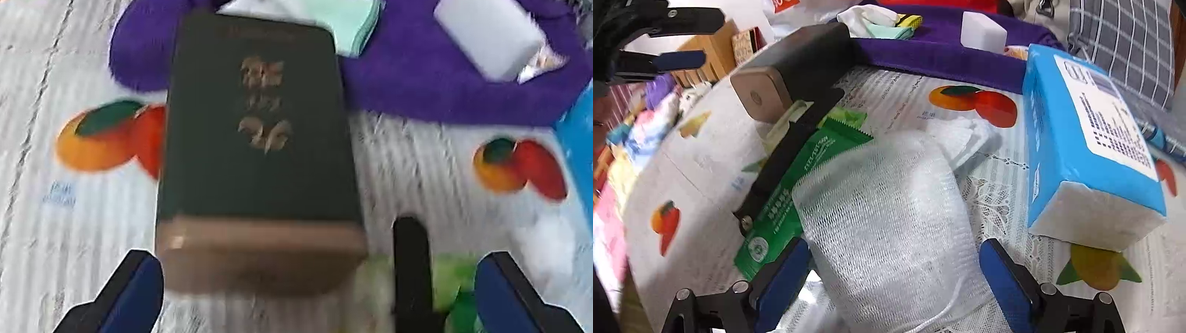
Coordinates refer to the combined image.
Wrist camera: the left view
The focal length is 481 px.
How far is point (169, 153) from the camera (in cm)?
17.6
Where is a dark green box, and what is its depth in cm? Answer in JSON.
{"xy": [253, 151], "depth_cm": 18.4}
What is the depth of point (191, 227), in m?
0.159
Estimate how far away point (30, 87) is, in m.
0.239
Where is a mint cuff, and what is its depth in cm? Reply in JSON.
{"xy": [342, 16], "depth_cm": 30.7}
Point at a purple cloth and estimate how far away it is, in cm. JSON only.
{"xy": [429, 50], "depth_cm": 34.5}
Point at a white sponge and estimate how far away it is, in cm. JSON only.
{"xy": [487, 22], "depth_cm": 32.7}
